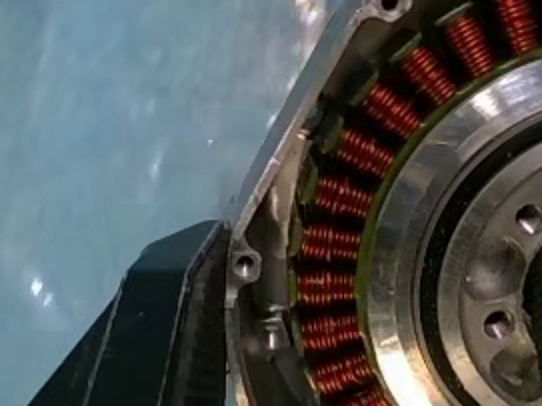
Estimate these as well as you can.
What's the z-distance of point (x=453, y=215) from the camera (metres)? A rough figure will do. -> 0.10
Estimate the distance between the camera and point (x=479, y=121). Measure in metres. A rough figure will do. -> 0.09
what is distance of point (x=419, y=201) to the camera
Measure in metres. A rough figure will do. -> 0.10
